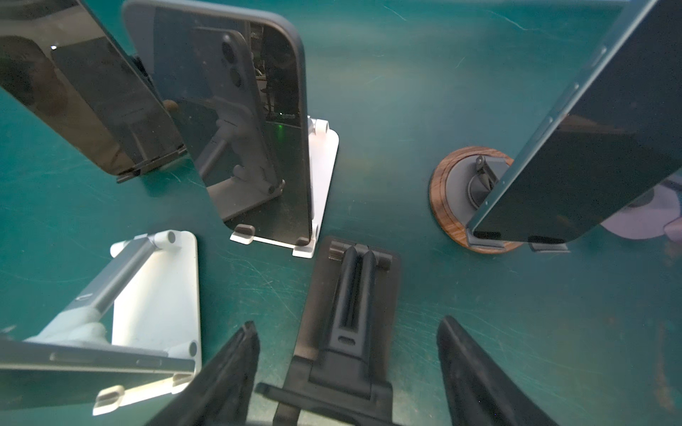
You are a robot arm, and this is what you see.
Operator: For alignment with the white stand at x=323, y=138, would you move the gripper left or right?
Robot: left
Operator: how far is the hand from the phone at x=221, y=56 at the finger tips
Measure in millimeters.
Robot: 112
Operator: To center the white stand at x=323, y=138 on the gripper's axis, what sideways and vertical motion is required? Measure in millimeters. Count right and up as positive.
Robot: -15, 32
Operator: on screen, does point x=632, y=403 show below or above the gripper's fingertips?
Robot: below
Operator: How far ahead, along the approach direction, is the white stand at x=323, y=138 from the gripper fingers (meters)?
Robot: 0.163
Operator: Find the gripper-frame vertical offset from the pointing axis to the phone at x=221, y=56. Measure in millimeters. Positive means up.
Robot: 91
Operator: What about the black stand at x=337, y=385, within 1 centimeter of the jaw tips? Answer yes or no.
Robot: no
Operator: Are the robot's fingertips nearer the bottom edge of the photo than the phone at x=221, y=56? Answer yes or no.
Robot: yes
